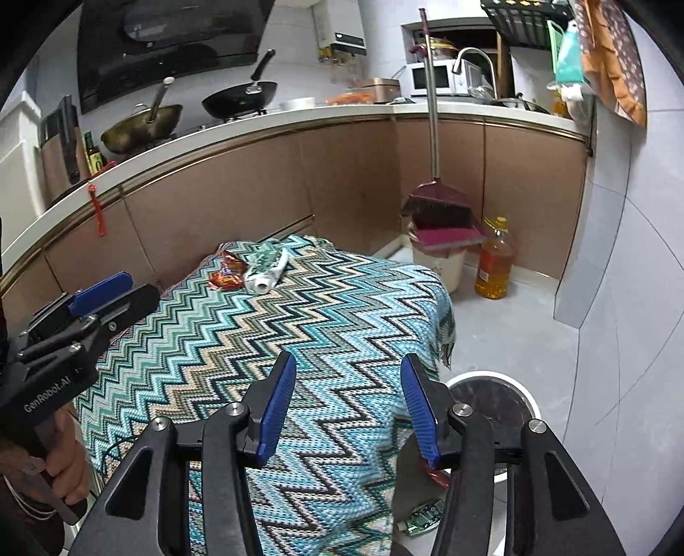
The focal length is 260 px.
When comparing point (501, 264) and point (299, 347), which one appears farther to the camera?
point (501, 264)

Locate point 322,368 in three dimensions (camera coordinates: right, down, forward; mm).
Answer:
(-32, 97, 320)

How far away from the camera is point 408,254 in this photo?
1427 mm

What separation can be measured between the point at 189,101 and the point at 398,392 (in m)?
1.380

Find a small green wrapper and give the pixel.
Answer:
(423, 515)

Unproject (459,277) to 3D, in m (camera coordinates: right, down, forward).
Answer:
(0.485, -0.061, 1.080)

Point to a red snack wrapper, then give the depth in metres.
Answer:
(226, 276), 0.489 metres

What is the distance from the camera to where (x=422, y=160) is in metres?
1.119

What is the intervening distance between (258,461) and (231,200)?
744 millimetres

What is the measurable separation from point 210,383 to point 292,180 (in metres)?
0.693

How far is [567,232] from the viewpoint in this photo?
81.6cm

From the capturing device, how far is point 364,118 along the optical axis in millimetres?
938

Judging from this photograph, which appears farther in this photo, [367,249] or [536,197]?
[367,249]

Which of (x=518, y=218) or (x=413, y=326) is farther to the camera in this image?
(x=518, y=218)

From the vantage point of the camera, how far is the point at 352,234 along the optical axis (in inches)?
44.44

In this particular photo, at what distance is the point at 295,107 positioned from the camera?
38.70 inches

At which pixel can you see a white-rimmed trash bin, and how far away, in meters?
[528, 395], 0.418 meters

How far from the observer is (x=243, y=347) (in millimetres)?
364

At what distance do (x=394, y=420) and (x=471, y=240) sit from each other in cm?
82.4

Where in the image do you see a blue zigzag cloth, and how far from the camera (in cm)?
[299, 325], 38.8 cm

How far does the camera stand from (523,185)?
85.8 centimetres
